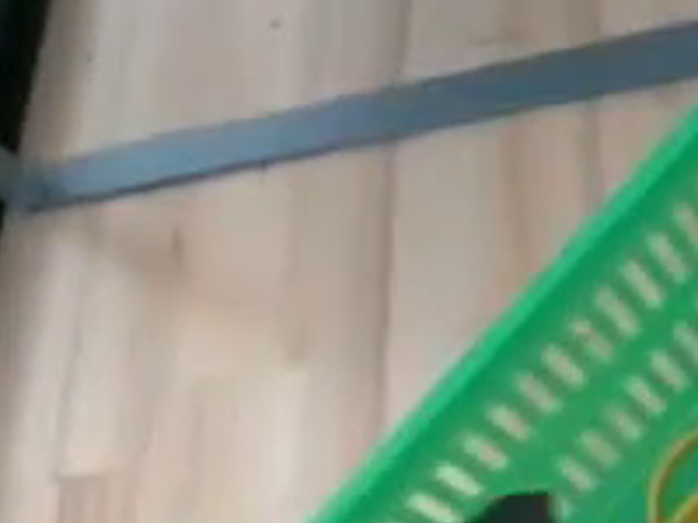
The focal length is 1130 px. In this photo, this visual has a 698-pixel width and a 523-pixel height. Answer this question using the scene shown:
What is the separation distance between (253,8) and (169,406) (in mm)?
125

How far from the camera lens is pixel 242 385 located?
29.7 cm

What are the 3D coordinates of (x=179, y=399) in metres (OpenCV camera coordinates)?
(-0.041, 0.035, 0.306)

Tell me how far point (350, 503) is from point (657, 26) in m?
0.151

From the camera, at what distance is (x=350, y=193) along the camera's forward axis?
307 mm

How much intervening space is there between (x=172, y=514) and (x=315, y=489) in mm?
40

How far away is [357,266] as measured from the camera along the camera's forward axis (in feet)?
0.968

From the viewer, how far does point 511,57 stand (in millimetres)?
299

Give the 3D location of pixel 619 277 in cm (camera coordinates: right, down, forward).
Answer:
(4.8, 0.2, 20.0)

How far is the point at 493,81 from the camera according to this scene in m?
0.297

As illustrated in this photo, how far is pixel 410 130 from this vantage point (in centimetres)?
30.5

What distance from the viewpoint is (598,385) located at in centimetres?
21.2

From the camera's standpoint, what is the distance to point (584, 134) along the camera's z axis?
0.906 feet

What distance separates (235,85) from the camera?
348mm

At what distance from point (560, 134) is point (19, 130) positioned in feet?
0.593

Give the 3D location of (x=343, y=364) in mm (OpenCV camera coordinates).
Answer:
(0, 25, 284)

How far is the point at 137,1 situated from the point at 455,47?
12.2cm

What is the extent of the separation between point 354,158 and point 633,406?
0.120m
